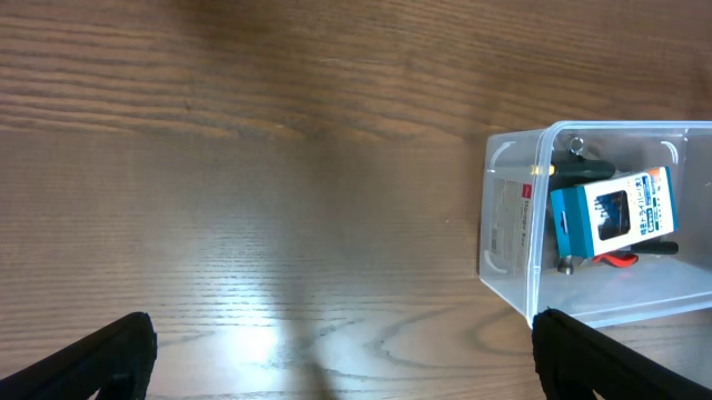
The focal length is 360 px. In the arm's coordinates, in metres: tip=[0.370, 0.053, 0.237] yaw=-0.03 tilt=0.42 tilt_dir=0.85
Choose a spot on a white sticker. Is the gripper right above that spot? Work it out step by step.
White sticker: pixel (507, 233)
Where the gripper would land: (283, 201)
Error right in the picture ≈ 0.209 m
Error up in the picture ≈ -0.031 m
Picture right, in the arm's axes = (cos(yaw), sin(yaw)) = (cos(-0.03), sin(-0.03)) = (1.000, -0.030)
Picture up, in the arm's axes = (-sin(yaw), cos(yaw)) = (0.030, 1.000)
Move = error right × picture right + error up × picture up = 0.209 × (1.000, -0.030) + (-0.031) × (0.030, 1.000) = (0.208, -0.037) m
Target = tip + move = (0.370, 0.053) + (0.208, -0.037) = (0.578, 0.016) m
Distance to move = √(0.208² + (-0.037)²) = 0.211 m
Lined up (within 0.02 m)? 0.211 ≥ 0.02, so no
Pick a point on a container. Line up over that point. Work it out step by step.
Container: pixel (606, 295)
Where the gripper would land: (283, 201)
Error right in the picture ≈ 0.362 m
Error up in the picture ≈ -0.114 m
Picture right, in the arm's axes = (cos(yaw), sin(yaw)) = (cos(-0.03), sin(-0.03)) = (1.000, -0.030)
Picture up, in the arm's axes = (-sin(yaw), cos(yaw)) = (0.030, 1.000)
Move = error right × picture right + error up × picture up = 0.362 × (1.000, -0.030) + (-0.114) × (0.030, 1.000) = (0.359, -0.125) m
Target = tip + move = (0.370, 0.053) + (0.359, -0.125) = (0.729, -0.072) m
Distance to move = √(0.359² + (-0.125)²) = 0.380 m
Already lined up (within 0.02 m)? 0.380 ≥ 0.02, so no
